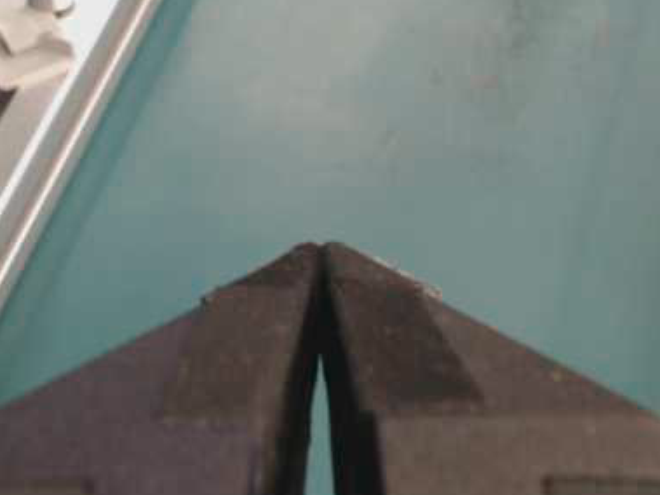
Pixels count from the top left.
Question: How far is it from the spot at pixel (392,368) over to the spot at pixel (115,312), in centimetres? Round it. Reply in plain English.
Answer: Looks like 17 cm.

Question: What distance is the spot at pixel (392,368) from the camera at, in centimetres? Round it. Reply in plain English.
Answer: The spot at pixel (392,368) sits about 10 cm away.

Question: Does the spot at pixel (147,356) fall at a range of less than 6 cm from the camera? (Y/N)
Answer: N

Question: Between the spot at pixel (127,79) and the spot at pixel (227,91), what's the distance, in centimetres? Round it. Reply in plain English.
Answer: About 3 cm, straight-line.

